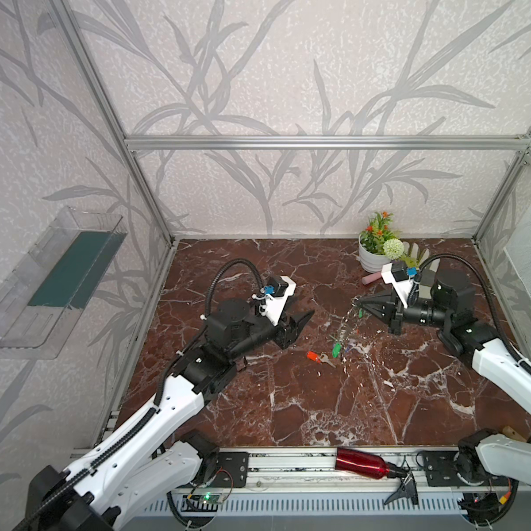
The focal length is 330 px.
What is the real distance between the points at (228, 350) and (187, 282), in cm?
62.8
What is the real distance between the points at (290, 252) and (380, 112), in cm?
54.4
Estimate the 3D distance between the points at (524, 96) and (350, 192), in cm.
55.1
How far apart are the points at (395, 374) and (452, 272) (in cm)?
40.7
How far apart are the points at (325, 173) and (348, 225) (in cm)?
24.2
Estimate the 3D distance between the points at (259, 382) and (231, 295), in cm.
31.8
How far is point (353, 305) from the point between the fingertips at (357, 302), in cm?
1.5
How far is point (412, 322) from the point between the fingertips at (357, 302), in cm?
12.2
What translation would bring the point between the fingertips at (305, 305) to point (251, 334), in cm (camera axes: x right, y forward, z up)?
-9.9, -10.9, -4.1
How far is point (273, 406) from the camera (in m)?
0.846
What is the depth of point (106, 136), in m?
0.918
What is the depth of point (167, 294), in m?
1.079
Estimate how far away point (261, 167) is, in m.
1.062
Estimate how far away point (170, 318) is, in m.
1.020
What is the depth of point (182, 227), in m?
1.253
